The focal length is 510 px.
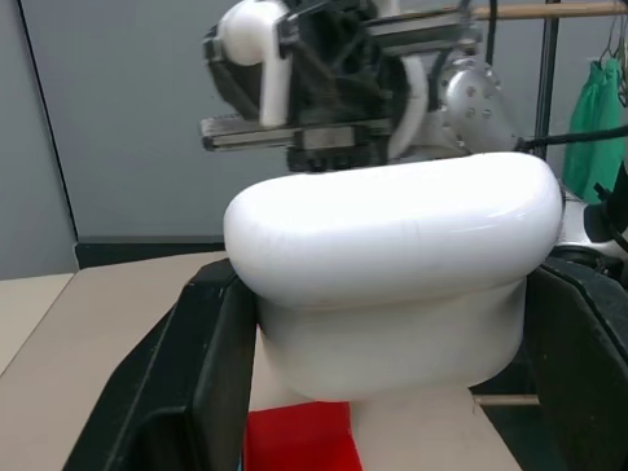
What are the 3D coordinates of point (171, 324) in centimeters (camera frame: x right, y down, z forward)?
(-2.0, 1.3, 7.3)

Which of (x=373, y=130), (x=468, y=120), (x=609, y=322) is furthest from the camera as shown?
(x=468, y=120)

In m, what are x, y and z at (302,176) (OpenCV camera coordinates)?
(-0.002, -0.010, 0.084)

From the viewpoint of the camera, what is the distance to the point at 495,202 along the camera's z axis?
76 millimetres

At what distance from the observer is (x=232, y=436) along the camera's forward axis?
0.245ft

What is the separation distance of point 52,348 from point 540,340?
50.8 centimetres

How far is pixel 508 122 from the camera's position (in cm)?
34.1

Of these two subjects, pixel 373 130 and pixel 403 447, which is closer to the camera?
pixel 373 130

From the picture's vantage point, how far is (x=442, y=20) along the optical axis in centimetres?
17.8

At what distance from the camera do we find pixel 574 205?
0.372 meters

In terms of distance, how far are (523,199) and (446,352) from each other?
0.031 meters

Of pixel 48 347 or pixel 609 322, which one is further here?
pixel 48 347

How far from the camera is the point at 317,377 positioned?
0.092 meters

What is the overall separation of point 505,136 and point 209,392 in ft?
1.066

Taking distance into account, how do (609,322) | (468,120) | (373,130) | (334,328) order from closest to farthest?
(609,322) < (334,328) < (373,130) < (468,120)

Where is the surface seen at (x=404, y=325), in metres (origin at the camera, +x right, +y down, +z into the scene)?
(0.016, 0.016, 0.087)

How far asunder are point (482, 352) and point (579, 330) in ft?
0.073

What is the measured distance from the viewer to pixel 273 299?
0.081m

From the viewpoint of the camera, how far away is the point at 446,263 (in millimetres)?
75

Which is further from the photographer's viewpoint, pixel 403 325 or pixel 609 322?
pixel 403 325

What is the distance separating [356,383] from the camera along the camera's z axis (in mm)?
92

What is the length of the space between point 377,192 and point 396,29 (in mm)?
124

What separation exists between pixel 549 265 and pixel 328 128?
0.124 metres
